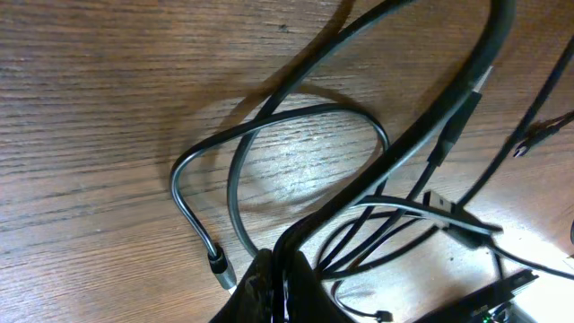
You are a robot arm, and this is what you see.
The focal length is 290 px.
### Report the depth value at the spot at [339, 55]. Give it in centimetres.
10.2 cm

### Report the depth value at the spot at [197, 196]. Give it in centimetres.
11.5 cm

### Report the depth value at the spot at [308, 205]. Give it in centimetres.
14.8 cm

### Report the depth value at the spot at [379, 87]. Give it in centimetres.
11.9 cm

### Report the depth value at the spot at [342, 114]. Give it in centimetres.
12.0 cm

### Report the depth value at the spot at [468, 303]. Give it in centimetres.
47.9 cm

